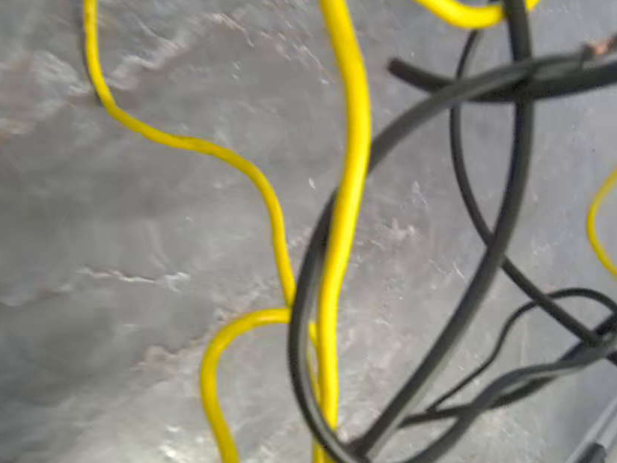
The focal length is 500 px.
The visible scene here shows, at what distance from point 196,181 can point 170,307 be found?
36 mm

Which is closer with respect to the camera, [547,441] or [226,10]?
[226,10]

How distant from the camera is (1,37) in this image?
0.398 ft

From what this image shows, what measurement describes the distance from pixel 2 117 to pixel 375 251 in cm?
14.1

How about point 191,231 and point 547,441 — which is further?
point 547,441

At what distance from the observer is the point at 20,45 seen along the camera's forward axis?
0.407 feet

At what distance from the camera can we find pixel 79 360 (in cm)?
12.4

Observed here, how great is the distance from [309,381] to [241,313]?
94mm

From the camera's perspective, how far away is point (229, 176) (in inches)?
6.43

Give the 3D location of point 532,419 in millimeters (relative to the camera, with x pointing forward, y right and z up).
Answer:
(337, 158, -124)

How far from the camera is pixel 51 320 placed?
0.12m

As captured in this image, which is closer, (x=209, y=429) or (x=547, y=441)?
(x=209, y=429)

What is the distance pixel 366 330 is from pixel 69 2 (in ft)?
0.47

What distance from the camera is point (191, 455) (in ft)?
0.47

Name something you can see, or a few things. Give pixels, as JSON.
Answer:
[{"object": "yellow cable", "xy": [358, 126]}]

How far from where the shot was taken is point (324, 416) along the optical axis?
72 mm

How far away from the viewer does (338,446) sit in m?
0.07

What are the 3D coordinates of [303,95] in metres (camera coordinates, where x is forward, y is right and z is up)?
(0.191, -0.001, 0.044)
